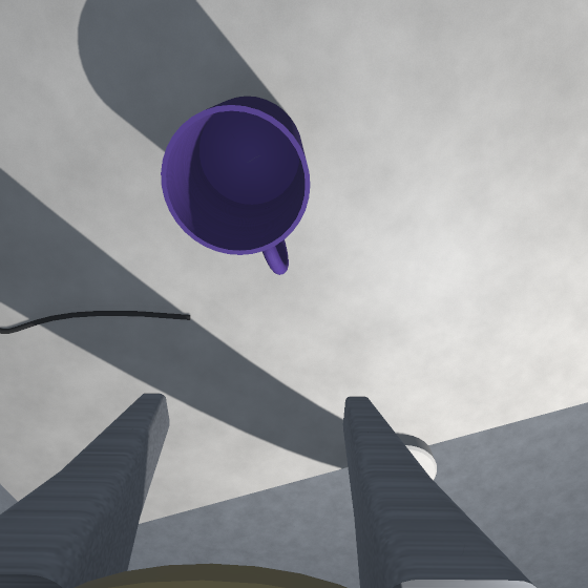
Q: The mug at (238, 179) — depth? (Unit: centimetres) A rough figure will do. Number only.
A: 36
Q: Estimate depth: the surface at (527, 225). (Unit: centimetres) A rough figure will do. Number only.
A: 39
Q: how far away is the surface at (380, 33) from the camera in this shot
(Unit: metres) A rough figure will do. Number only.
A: 0.32
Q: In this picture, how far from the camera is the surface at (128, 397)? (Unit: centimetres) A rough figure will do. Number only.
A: 47
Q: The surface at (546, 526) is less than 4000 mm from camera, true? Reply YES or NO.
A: YES.
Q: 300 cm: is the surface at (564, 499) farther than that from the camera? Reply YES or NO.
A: NO.
